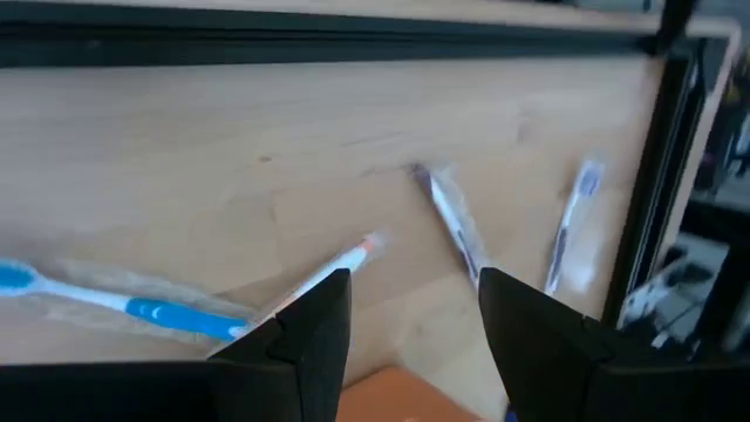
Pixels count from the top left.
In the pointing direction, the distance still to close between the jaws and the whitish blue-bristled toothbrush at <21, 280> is 0.03 metres.
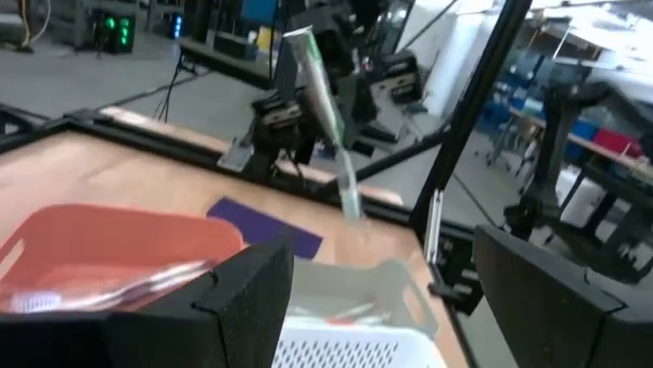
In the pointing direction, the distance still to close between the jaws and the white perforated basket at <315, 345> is 0.16 metres.
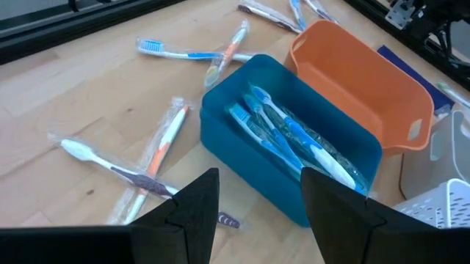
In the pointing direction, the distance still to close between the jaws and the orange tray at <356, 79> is 0.30 metres.
